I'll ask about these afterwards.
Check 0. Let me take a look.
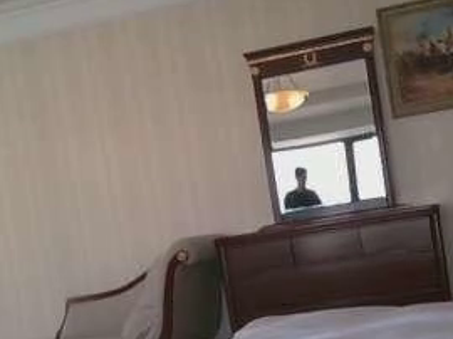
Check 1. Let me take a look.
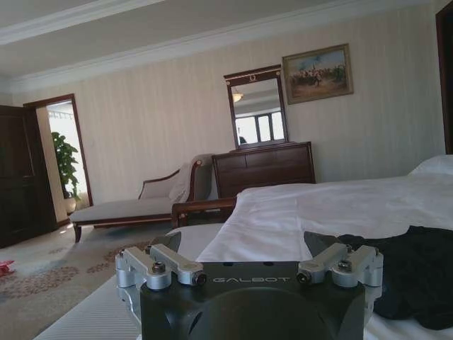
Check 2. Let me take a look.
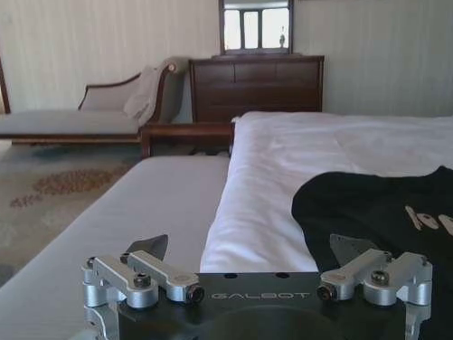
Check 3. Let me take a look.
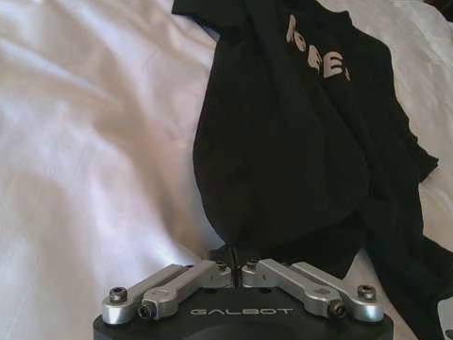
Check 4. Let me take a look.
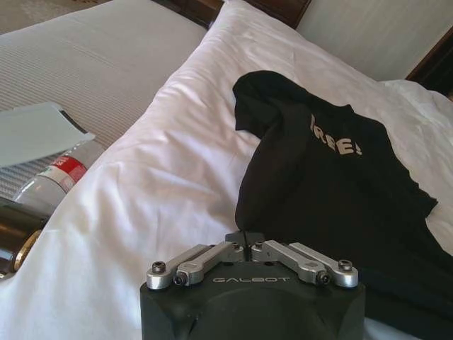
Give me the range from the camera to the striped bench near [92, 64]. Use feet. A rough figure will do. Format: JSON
{"value_ft": 3}

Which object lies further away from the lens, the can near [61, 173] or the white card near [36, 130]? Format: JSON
{"value": "white card"}

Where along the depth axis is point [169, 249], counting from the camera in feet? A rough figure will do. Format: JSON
{"value_ft": 1}

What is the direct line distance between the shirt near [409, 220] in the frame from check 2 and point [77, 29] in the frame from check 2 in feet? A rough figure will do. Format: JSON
{"value_ft": 12}

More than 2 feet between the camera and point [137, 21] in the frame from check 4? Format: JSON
{"value": true}

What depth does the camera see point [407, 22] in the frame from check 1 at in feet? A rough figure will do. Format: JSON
{"value_ft": 11}

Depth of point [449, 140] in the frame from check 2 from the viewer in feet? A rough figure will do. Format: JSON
{"value_ft": 4}

